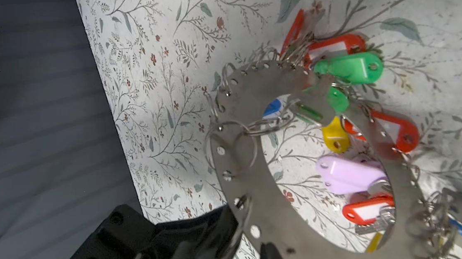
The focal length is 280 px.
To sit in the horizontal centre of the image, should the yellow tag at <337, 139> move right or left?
left
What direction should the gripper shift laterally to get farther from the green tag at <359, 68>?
left
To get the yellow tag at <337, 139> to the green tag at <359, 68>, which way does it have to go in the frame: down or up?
up
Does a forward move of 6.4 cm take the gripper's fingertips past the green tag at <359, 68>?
no
